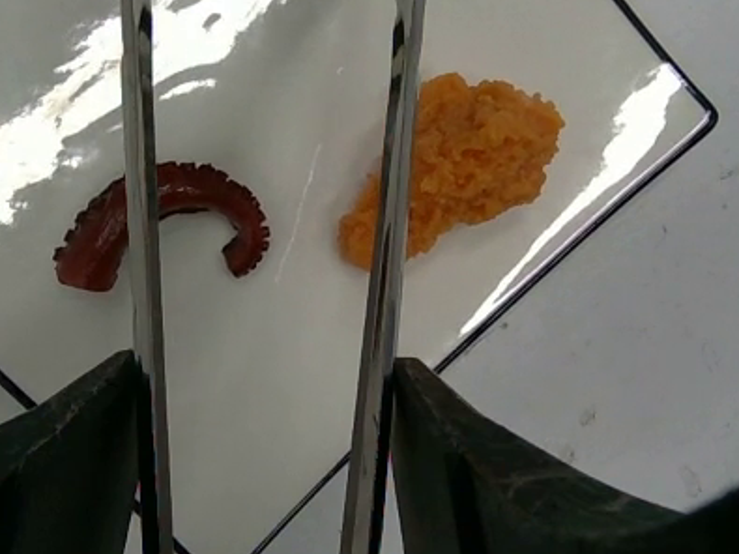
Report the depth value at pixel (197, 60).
About 21.2 cm from the camera.
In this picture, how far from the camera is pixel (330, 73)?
Roughly 22.3 cm from the viewpoint.
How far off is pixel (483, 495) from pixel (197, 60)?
Roughly 17.0 cm in a straight line.
